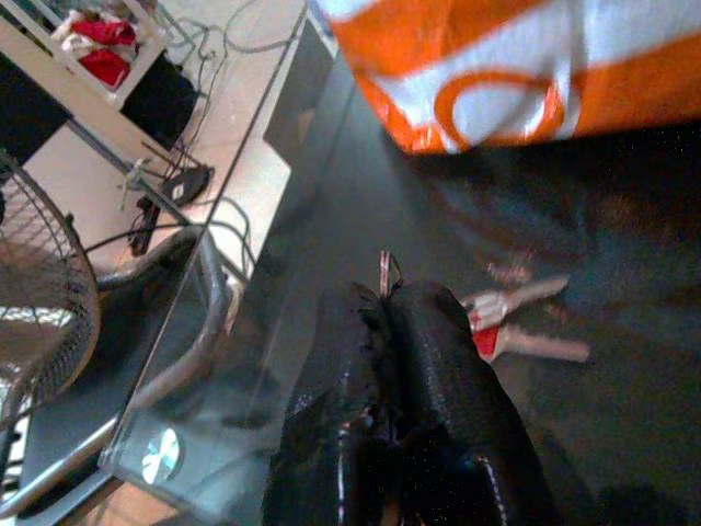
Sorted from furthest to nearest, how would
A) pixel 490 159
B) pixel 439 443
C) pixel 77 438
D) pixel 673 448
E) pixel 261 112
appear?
pixel 77 438, pixel 261 112, pixel 490 159, pixel 673 448, pixel 439 443

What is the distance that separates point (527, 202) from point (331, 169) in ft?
0.482

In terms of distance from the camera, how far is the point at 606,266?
0.593 feet

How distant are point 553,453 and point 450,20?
16.3 centimetres

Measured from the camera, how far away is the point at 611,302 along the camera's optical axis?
0.174 m

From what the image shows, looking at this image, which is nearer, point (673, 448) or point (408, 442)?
point (408, 442)

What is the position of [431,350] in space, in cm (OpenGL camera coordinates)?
(1.3, -1.5, -7.0)

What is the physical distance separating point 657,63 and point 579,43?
0.025 metres

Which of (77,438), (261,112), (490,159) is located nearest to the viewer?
(490,159)

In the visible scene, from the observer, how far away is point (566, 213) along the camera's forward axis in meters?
0.201

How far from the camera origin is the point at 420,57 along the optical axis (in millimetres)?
185

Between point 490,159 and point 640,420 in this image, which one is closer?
point 640,420

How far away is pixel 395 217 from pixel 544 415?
0.432 feet

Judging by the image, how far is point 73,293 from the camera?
450mm

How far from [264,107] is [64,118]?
0.402 metres

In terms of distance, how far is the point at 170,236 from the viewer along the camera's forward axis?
25.65 inches

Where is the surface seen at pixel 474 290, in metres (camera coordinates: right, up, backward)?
(0.058, -0.016, -0.205)

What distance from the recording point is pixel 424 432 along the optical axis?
62 millimetres

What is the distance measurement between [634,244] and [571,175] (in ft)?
0.149

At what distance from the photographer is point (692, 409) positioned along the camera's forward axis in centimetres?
14.8

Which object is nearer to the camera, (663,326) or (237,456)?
(663,326)

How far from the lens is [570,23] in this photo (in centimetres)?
14.1

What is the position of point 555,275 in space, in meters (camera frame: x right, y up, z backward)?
(0.089, -0.008, -0.190)
